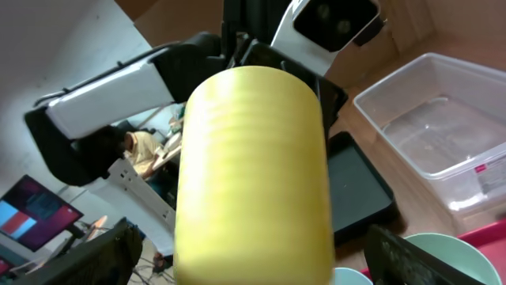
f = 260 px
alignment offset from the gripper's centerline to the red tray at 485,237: Right: 30 cm; down: 17 cm
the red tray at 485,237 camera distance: 32 cm
